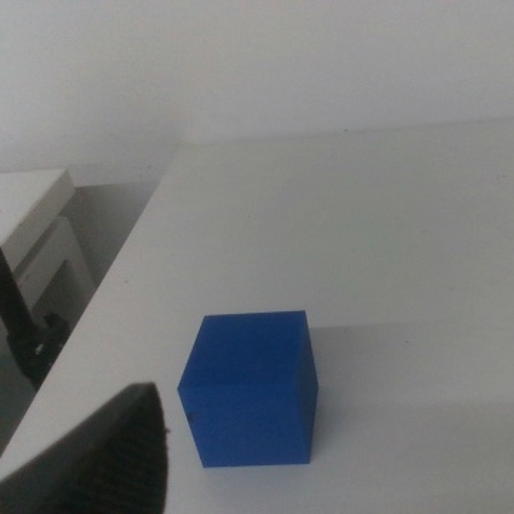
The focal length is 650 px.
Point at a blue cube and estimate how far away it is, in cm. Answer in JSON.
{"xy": [250, 383], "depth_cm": 25.1}
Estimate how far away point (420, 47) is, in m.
0.563
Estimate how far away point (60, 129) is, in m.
0.607
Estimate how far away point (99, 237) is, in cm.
67.0
